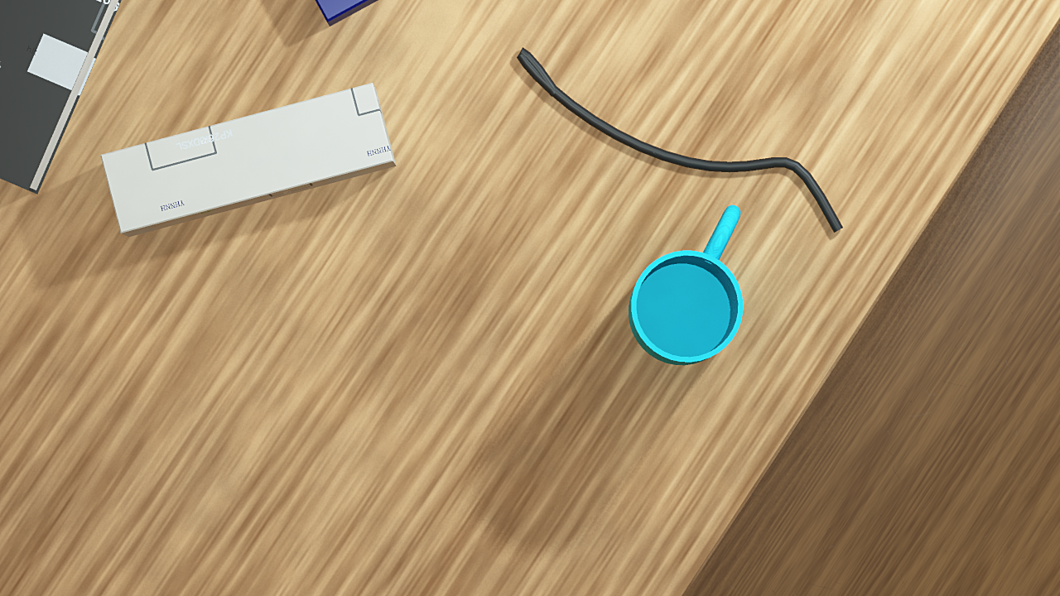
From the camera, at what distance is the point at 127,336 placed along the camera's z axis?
6.210 ft

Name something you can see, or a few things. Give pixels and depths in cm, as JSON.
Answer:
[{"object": "box", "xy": [248, 160], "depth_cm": 185.9}]

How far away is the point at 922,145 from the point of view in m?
1.891

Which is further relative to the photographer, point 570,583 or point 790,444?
point 790,444

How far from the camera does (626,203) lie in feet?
6.207

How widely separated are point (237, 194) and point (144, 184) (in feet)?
0.188

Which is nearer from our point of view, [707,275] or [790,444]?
[707,275]

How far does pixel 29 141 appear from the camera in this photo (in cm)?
186.6

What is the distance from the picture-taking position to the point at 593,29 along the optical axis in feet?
6.224

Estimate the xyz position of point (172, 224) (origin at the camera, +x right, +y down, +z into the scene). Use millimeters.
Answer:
(-222, -46, 1890)

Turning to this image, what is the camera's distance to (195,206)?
185.9cm

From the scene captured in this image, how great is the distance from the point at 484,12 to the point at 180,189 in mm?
219

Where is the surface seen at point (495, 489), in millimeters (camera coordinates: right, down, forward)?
(-21, 119, 1886)

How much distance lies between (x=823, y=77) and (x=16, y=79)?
0.499 m

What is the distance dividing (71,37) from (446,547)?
390 mm

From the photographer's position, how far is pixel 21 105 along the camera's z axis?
6.126 feet

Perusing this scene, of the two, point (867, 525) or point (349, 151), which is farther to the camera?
point (867, 525)

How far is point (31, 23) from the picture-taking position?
186.9cm
